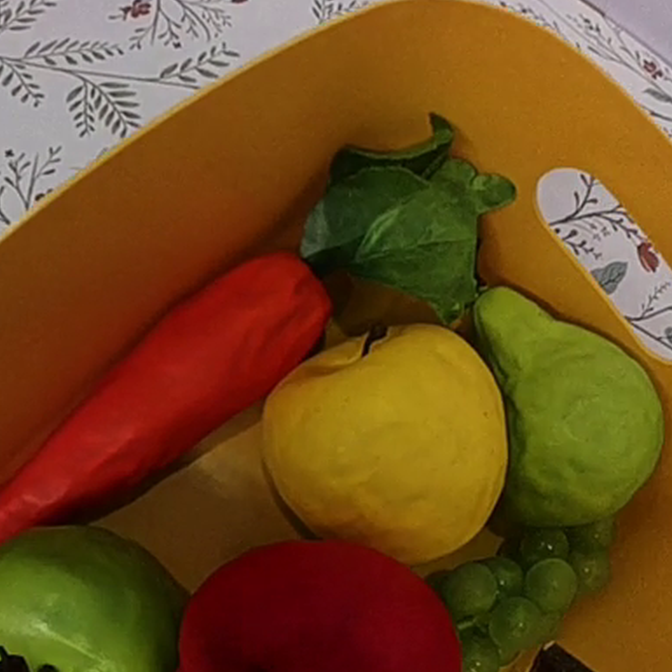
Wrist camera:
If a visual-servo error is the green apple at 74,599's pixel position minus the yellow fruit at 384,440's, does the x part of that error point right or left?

Left

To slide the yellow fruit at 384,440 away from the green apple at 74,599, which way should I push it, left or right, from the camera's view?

Right

